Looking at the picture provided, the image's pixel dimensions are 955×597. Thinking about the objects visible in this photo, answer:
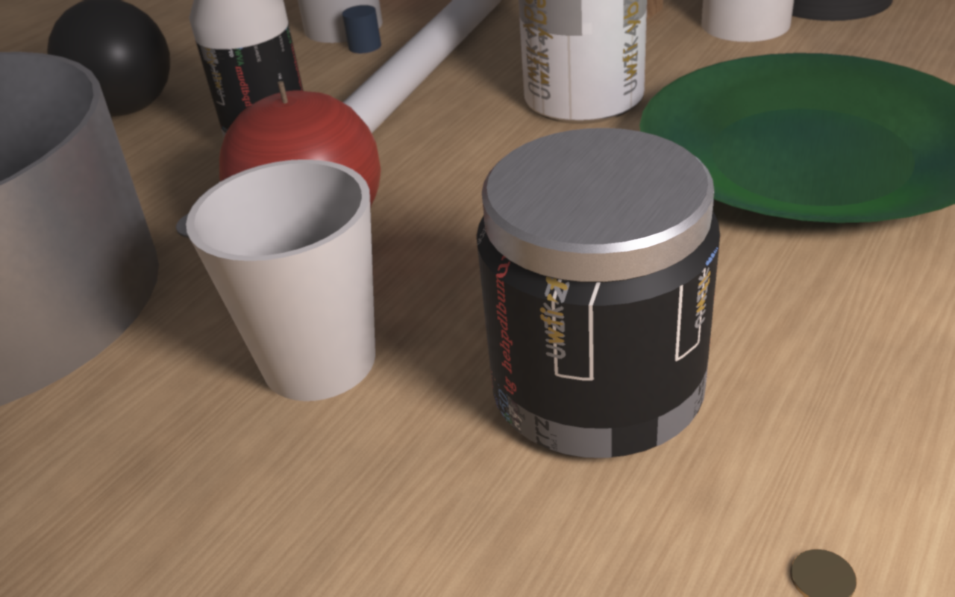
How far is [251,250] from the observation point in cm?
38.3

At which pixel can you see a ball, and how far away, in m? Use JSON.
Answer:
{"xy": [115, 51], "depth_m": 0.560}

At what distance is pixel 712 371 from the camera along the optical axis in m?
0.373

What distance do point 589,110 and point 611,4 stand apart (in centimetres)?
6.2

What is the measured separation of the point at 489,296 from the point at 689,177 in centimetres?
8.0

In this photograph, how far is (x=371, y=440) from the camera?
35.9 centimetres

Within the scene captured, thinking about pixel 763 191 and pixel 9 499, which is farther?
pixel 763 191

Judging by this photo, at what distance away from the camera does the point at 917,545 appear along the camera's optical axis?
0.301 m

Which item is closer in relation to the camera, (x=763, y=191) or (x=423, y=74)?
(x=763, y=191)

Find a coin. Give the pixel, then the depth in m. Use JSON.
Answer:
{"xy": [823, 574], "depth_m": 0.293}

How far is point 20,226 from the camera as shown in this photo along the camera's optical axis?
0.363 meters

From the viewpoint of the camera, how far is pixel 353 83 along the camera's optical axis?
2.029 feet

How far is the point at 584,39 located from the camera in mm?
509

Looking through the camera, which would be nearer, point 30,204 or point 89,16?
point 30,204

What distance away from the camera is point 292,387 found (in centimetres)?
37.5

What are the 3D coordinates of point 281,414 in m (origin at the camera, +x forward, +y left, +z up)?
(0.375, 0.081, -0.048)

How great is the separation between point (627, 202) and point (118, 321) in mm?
252

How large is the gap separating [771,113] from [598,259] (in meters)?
0.294

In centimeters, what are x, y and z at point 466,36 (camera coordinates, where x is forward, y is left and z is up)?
(65.4, 0.8, 18.8)
